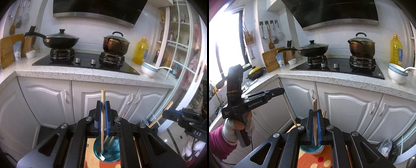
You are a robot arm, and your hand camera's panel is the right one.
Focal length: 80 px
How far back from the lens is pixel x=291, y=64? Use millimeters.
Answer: I'd say 928 millimeters.
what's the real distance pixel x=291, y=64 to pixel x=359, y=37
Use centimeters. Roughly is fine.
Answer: Estimated: 80 centimeters.
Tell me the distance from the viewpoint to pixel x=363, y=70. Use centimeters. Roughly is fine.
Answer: Pixel x=363, y=70 sits about 44 centimeters away.
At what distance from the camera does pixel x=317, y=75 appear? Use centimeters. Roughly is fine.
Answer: 49 centimeters from the camera.
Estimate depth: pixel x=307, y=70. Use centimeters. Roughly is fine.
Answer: I'd say 60 centimeters.
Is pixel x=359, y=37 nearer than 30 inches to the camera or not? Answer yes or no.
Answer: Yes
